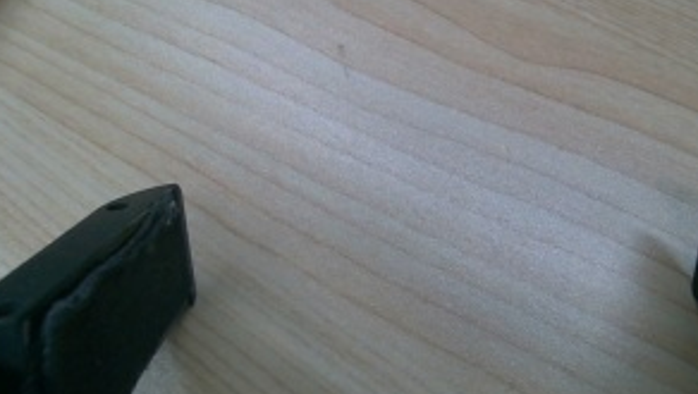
Along the viewing direction, how far away is point <285, 87> in inches? Round it. Digits only.

5

Along the viewing direction, how far away is point <170, 108> in inches? Round it. Digits only.

5

Along the viewing direction, how far away is point <158, 72> in inches? Round it. Digits only.

5

